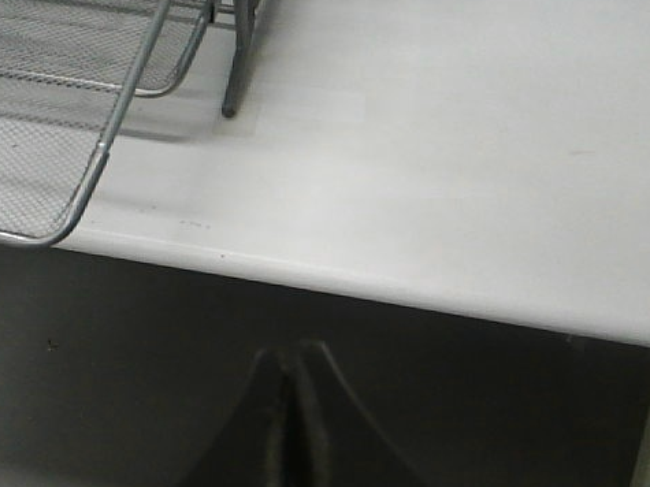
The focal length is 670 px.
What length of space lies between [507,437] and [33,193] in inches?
35.62

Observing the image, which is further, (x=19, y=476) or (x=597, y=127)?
(x=19, y=476)

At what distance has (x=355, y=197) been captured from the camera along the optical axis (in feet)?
1.487

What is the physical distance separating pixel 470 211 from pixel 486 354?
30.59 inches

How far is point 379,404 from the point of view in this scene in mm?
1143

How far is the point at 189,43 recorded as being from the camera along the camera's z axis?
430 mm

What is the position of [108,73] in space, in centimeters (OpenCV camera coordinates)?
(-16.1, -12.7, 49.0)

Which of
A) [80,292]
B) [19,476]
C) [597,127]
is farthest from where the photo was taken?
[80,292]

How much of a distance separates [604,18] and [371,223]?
26.7 cm

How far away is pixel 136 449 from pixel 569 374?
2.396ft

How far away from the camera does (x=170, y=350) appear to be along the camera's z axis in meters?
1.189

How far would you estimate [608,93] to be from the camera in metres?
0.503

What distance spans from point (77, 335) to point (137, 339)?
110 millimetres

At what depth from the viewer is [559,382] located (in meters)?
1.163

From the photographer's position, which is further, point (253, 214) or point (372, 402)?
point (372, 402)

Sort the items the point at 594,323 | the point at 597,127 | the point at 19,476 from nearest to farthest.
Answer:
the point at 594,323, the point at 597,127, the point at 19,476

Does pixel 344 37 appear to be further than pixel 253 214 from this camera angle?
Yes

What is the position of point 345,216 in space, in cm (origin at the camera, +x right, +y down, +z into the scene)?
(1.4, -1.8, 44.6)

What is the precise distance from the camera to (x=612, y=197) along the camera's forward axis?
45.9 cm

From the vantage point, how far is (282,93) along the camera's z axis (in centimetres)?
49.4

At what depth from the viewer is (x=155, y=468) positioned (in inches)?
43.37

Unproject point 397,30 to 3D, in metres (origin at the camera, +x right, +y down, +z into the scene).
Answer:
(0.057, -0.167, 0.529)

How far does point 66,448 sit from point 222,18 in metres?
0.859
